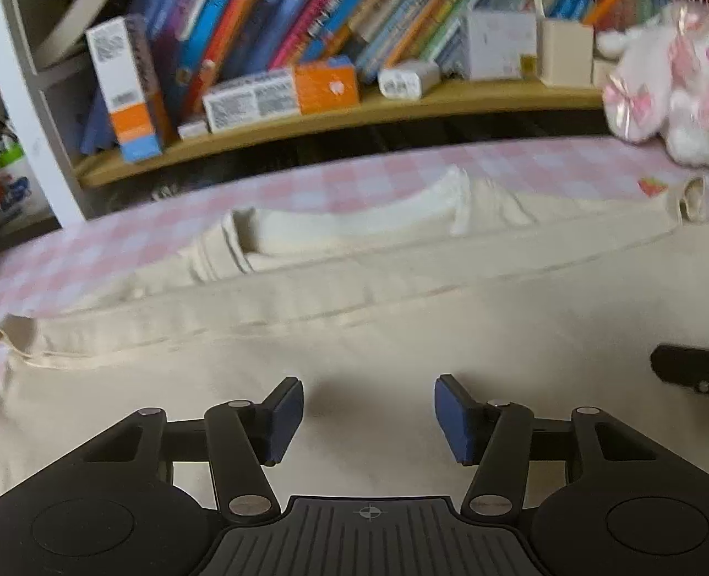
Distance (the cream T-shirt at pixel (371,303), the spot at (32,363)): 22.8 centimeters
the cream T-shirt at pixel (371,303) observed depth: 20.7 centimeters
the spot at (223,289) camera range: 22.1 centimeters
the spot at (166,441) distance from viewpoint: 8.5 centimeters
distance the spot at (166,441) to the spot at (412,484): 9.6 centimeters
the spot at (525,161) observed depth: 31.6 centimeters
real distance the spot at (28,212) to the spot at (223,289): 42.1 centimeters
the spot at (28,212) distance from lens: 41.3 centimeters
